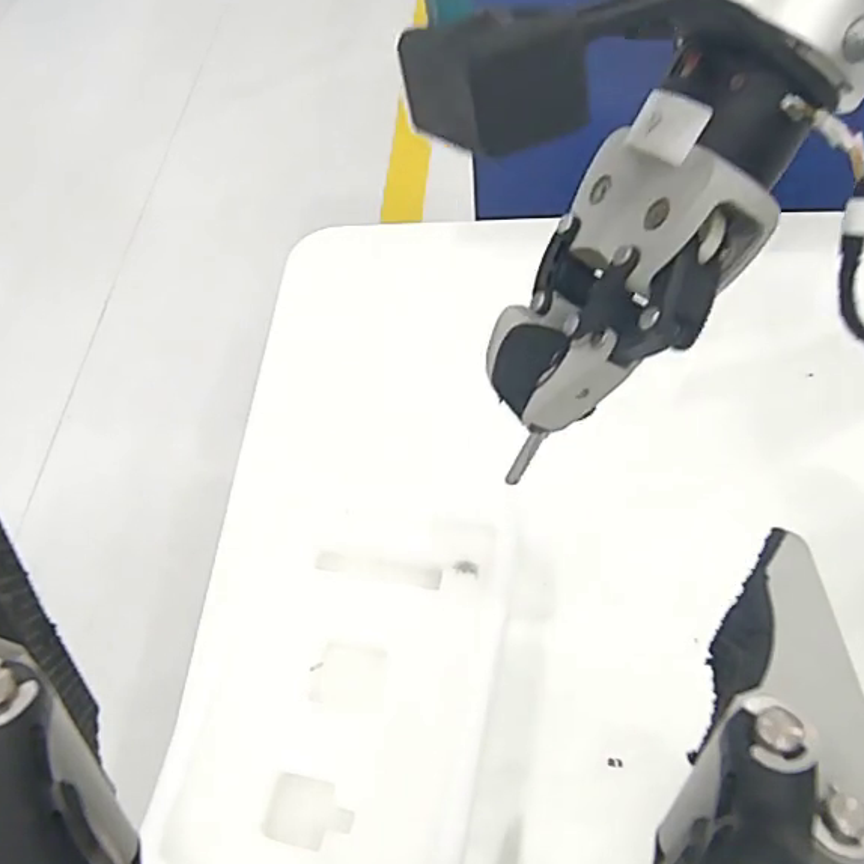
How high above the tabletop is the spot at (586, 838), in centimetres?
0.0 centimeters
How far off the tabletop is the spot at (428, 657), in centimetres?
3.0 centimeters
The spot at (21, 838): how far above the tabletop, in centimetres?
43.4 centimeters
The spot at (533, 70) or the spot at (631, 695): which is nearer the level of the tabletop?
the spot at (631, 695)
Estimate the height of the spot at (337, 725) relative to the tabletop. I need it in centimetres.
2.8 centimeters
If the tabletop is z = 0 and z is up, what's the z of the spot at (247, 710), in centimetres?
3.2 centimeters
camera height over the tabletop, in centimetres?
50.7 centimeters
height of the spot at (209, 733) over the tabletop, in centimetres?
3.5 centimeters
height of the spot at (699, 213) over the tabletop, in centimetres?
33.6 centimeters
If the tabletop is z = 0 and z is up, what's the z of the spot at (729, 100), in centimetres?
35.7 centimeters
